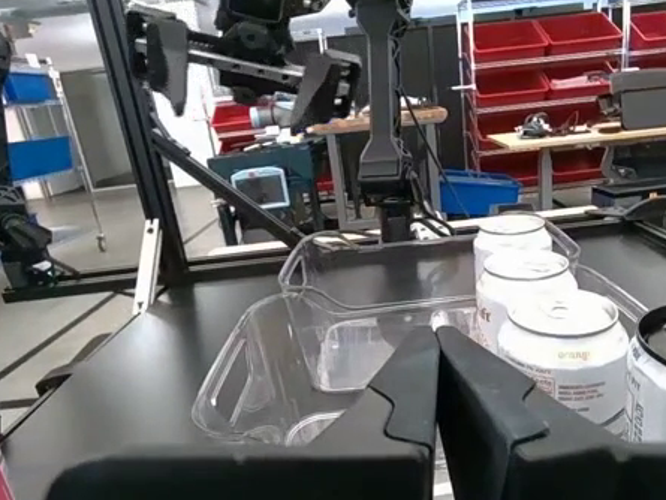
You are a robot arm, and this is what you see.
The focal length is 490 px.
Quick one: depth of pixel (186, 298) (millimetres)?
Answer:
736 millimetres
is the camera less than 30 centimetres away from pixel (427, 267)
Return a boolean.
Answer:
false
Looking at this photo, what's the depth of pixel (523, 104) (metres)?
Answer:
3.025 metres
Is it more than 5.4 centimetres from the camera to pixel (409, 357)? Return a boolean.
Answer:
true
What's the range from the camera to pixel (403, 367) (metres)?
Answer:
0.081 metres
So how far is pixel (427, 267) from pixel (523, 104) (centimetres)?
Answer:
275.2 centimetres
